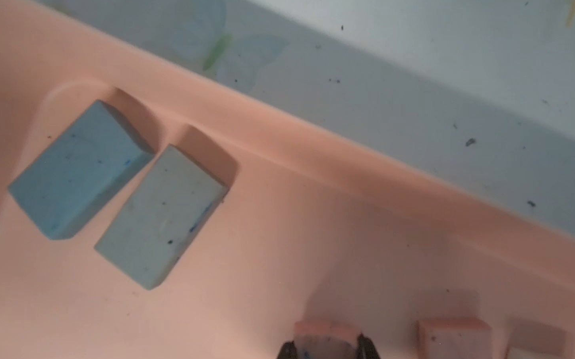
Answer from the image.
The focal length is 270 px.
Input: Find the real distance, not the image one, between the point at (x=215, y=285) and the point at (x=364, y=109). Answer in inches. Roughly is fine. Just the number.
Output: 4
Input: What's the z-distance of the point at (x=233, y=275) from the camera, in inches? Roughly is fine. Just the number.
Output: 4
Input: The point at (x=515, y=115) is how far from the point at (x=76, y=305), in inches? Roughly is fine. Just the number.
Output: 8
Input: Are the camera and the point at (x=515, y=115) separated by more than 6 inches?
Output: nope
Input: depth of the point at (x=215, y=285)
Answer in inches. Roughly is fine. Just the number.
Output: 4
